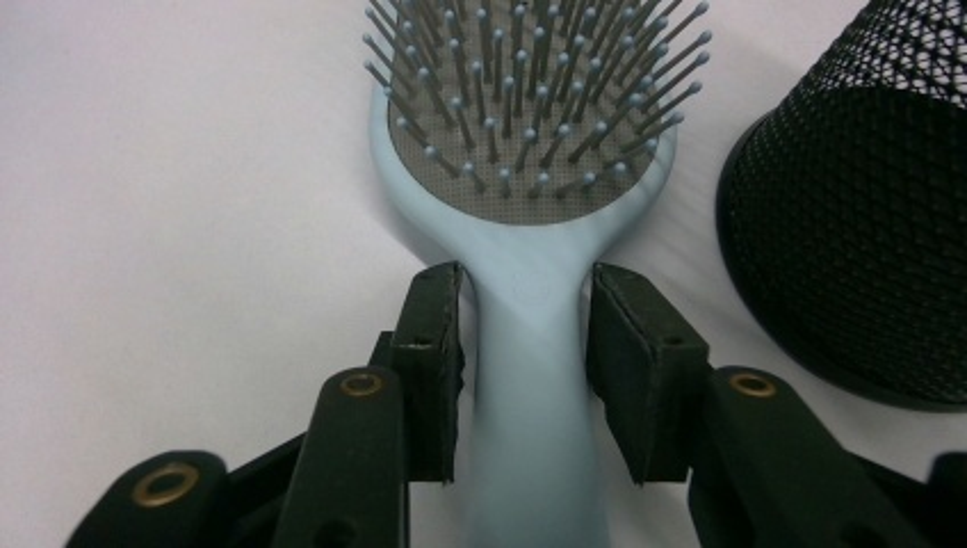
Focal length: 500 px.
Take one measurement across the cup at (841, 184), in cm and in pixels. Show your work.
True span ≈ 7.1 cm
Opposite edges: (841, 35), (841, 384)
Apparent span = 384 - 35 = 349 px
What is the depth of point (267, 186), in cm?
12.6
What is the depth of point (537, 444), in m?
0.076
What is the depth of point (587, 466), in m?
0.076
